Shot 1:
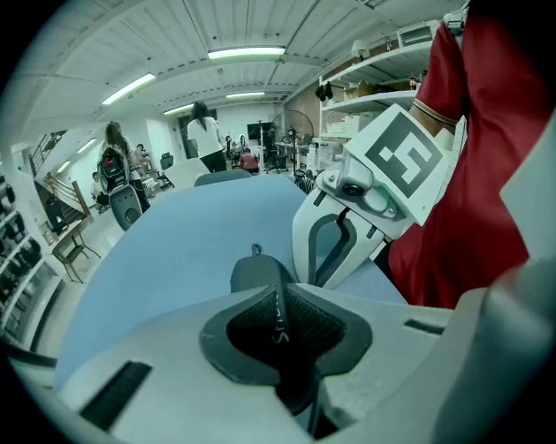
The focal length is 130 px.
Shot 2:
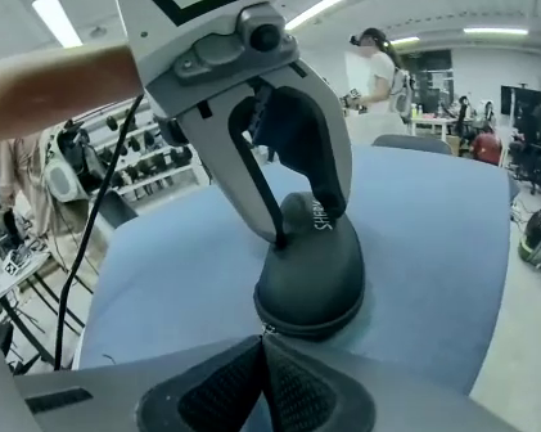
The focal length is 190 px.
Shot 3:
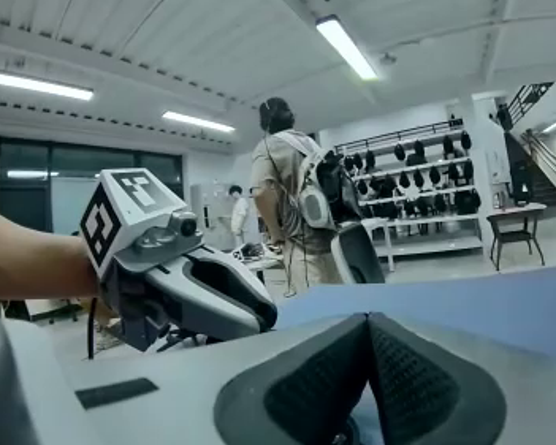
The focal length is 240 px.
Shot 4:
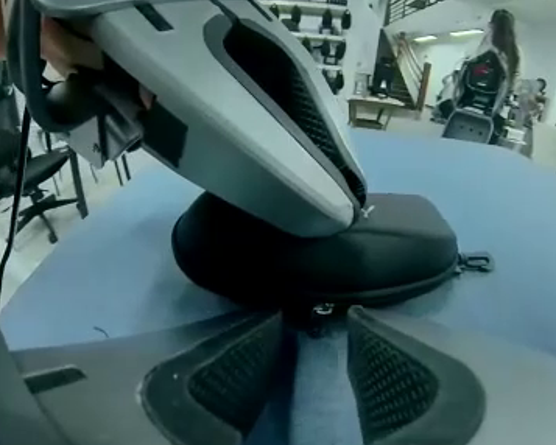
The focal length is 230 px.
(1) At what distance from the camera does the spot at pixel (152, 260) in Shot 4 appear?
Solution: About 184 millimetres from the camera.
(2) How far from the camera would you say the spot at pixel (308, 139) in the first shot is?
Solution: Its depth is about 3397 millimetres.
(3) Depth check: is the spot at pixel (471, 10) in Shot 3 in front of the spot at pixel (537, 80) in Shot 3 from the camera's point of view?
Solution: yes
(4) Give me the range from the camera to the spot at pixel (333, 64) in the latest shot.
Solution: That's 2827 millimetres.
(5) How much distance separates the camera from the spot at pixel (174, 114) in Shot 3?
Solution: Somewhere near 3361 millimetres.
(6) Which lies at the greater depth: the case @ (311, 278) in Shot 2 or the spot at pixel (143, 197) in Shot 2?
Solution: The spot at pixel (143, 197) in Shot 2 lies farther out.
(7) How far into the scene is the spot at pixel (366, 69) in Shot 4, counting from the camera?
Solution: Looks like 4396 millimetres.
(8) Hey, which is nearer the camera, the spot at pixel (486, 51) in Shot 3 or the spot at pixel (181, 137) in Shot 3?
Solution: The spot at pixel (486, 51) in Shot 3 sits closer.
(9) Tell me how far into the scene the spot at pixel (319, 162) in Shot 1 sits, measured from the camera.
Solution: Roughly 2319 millimetres from the viewpoint.
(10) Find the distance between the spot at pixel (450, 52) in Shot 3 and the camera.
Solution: Depth: 2158 millimetres.
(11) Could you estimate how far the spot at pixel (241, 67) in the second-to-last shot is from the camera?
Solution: I'd say 2868 millimetres.
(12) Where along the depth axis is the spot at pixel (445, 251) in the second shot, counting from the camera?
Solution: The depth is 155 millimetres.
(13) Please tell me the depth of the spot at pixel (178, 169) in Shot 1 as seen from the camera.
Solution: It's roughly 736 millimetres from the lens.
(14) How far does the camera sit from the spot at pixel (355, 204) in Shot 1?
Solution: The depth is 121 millimetres.
